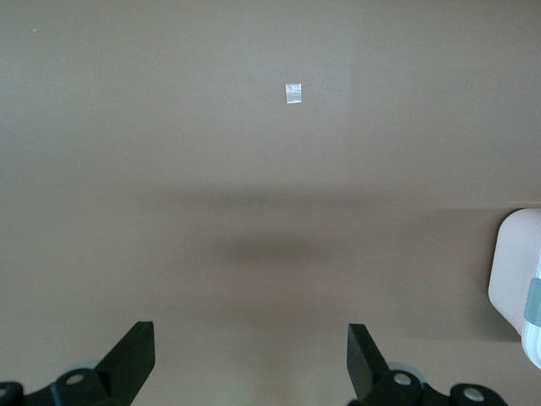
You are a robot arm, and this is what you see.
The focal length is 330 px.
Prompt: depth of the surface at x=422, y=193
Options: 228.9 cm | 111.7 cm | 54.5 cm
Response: 54.5 cm

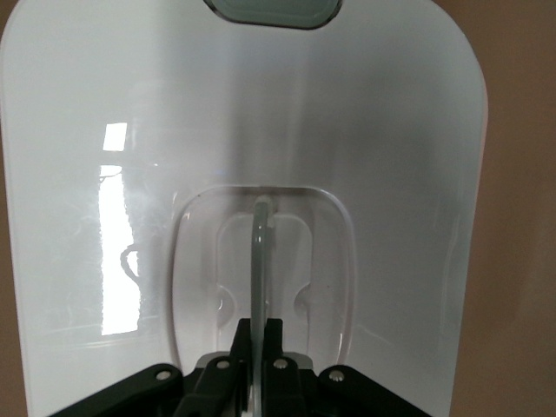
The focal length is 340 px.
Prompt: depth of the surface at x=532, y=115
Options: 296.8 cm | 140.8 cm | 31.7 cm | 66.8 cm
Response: 31.7 cm

